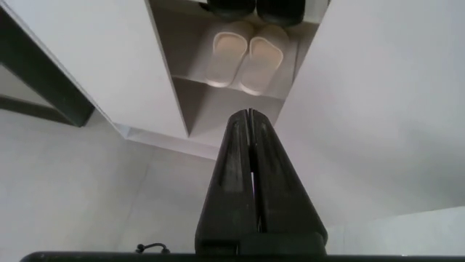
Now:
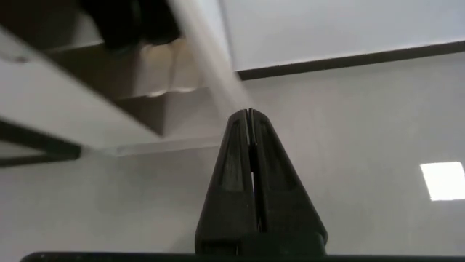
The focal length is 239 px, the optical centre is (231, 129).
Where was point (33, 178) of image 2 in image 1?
[25, 131]
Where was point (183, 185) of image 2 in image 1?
[188, 194]
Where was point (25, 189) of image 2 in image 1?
[11, 140]
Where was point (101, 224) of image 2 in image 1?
[81, 207]
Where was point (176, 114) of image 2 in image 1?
[210, 116]
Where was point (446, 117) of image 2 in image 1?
out of view
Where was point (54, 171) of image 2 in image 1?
[52, 132]
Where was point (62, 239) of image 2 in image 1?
[30, 209]
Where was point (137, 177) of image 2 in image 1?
[141, 168]
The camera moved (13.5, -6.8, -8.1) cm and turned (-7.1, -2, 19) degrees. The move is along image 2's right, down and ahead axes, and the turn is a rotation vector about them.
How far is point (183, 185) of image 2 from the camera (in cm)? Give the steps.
Same point in image 1: (188, 194)
Lens distortion: small
Without the rotation = (188, 194) rotated by (7.1, 2, -19) degrees = (215, 172)
Disparity in x = 215 - 183 = 32 px
Pixels from centre = 215 - 231 = -16 px
Depth = (focal length * move right - pixels from centre * move ahead) / disparity = (239 * 13.5 - (-16) * (-8.1)) / 32 = (3226.5 - 129.6) / 32 = 3096.9 / 32 = 96.8 cm
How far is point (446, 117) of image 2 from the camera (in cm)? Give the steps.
Same point in image 1: out of view, so can't triangulate
Depth: about 89.7 cm
